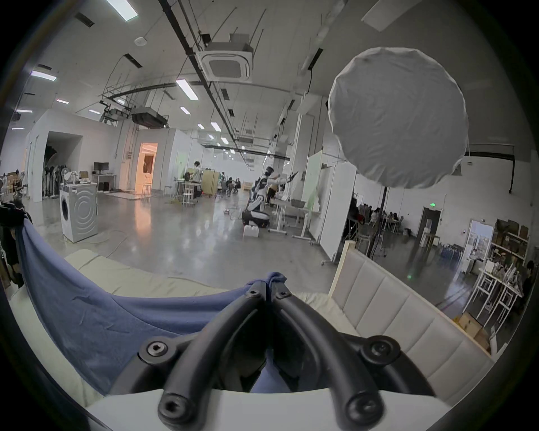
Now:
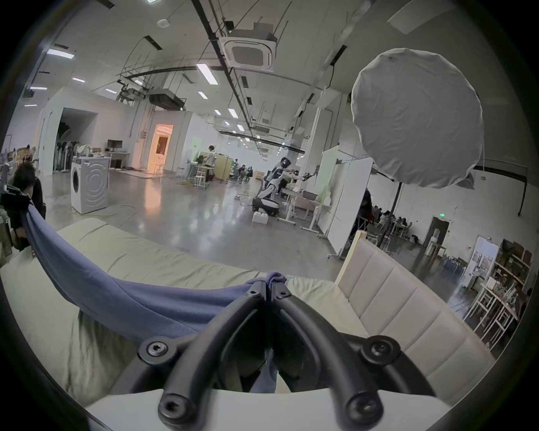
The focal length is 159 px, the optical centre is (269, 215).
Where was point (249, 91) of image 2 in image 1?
[231, 103]
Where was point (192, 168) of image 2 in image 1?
[179, 186]
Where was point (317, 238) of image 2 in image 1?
[309, 245]
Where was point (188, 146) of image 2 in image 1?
[174, 163]
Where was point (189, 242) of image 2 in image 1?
[183, 263]
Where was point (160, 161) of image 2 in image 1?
[148, 181]
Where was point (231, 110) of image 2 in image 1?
[214, 124]
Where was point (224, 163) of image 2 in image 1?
[211, 178]
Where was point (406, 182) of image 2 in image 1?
[392, 186]
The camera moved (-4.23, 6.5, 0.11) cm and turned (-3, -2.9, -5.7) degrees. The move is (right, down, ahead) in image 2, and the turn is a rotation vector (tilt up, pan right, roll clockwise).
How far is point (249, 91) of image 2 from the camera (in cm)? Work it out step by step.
Match in image 1: (231, 103)
Lens distortion: too large to triangulate
Depth by eye ≈ 555.8 cm
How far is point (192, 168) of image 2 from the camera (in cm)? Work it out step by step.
Match in image 1: (179, 186)
Lens distortion: too large to triangulate
Depth by eye ≈ 594.4 cm
